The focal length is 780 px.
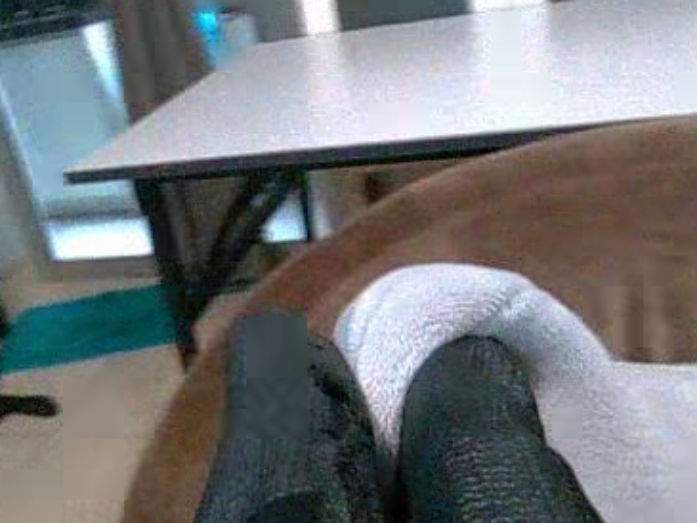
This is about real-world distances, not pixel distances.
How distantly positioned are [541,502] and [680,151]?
593mm

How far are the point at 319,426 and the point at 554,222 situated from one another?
0.55 meters

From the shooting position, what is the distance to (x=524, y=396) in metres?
0.08

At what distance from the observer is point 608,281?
22.72 inches

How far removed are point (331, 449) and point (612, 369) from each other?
55 mm

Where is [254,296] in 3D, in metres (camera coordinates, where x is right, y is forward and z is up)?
(-0.073, 0.599, -0.028)

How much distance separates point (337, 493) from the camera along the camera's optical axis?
0.203ft

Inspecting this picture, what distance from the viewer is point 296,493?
62 millimetres

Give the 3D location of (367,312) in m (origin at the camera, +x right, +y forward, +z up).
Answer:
(0.002, 0.087, -0.006)

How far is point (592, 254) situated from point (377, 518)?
54.9 centimetres

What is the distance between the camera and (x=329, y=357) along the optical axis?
0.255 feet

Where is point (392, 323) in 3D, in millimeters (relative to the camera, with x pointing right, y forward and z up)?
(5, 84, -7)

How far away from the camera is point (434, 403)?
0.07 metres

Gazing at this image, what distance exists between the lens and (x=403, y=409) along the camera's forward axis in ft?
0.25

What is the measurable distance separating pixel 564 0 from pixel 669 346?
77.8cm

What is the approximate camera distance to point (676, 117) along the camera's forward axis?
0.64 meters

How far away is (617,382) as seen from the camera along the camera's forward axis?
4.17 inches
